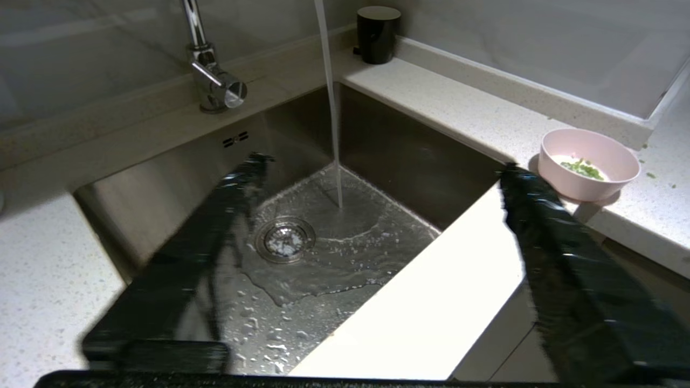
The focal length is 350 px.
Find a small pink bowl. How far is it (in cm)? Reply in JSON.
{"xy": [583, 143], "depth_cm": 51.6}
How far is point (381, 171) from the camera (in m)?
0.75
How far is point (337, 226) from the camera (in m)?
0.71
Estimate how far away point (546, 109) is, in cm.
62.0
